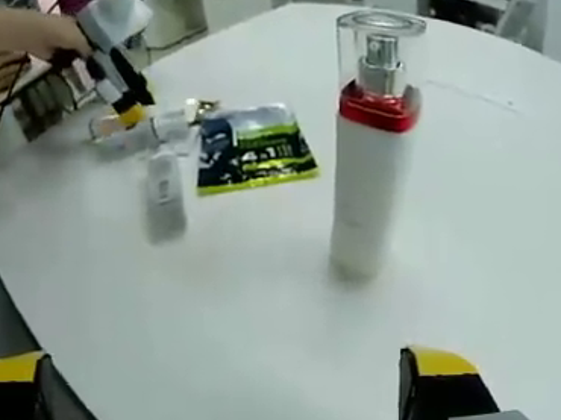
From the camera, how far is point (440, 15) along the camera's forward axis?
2081 millimetres

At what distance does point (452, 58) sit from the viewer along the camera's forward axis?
0.551 m

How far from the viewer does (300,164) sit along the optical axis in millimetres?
321

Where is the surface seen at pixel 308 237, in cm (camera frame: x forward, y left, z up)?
(25.8, -2.3, -2.2)

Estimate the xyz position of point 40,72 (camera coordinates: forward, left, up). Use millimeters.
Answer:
(365, 363, 224)

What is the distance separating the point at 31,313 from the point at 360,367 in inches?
10.67

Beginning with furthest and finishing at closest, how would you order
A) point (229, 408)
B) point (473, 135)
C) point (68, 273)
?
1. point (473, 135)
2. point (68, 273)
3. point (229, 408)

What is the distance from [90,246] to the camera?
26.5 centimetres

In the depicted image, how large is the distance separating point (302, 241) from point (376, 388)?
127 mm

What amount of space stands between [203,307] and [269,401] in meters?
0.083

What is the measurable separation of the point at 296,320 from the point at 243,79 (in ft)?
1.366

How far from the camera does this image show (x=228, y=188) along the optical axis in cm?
30.3

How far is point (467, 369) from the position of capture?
0.081m

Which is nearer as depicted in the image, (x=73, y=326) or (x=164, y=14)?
(x=73, y=326)

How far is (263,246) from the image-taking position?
0.833ft

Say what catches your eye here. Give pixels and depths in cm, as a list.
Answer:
- tall white pump bottle (370, 153): 15.5 cm
- sachet (256, 149): 34.2 cm
- small upright bottle (166, 196): 26.0 cm

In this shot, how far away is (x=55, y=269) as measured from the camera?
0.807 ft

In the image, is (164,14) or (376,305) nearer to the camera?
(376,305)
